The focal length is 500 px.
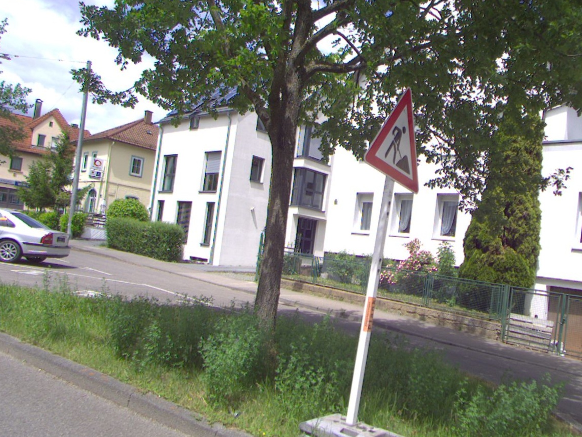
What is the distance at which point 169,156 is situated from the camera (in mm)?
33517

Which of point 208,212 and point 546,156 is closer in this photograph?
point 546,156

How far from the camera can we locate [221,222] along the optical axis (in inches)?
1105

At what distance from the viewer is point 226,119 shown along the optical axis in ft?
95.1

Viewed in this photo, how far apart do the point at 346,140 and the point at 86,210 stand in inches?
1440

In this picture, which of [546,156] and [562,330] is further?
[546,156]

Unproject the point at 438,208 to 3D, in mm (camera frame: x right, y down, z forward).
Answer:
(5352, -378, 17769)

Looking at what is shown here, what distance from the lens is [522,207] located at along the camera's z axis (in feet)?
44.0

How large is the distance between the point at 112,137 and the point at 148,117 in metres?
6.29

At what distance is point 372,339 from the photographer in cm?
1028

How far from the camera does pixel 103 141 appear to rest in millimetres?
41230

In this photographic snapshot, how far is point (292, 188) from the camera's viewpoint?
6823 mm

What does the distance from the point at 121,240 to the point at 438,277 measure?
65.4ft

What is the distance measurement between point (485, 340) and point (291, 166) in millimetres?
8221

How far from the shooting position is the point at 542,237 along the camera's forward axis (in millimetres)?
14082

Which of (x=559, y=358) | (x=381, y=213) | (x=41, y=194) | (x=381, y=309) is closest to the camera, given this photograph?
(x=559, y=358)

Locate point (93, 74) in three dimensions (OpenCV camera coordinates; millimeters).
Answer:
(-2687, -1905, 7625)

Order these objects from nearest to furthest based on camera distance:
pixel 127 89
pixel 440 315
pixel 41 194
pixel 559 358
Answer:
pixel 127 89 → pixel 559 358 → pixel 440 315 → pixel 41 194

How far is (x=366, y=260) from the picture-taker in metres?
18.1

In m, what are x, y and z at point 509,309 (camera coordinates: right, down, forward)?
(6.27, 2.50, 13.60)

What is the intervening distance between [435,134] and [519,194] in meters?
1.37

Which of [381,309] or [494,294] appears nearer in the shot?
[494,294]

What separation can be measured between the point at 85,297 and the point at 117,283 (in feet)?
15.0
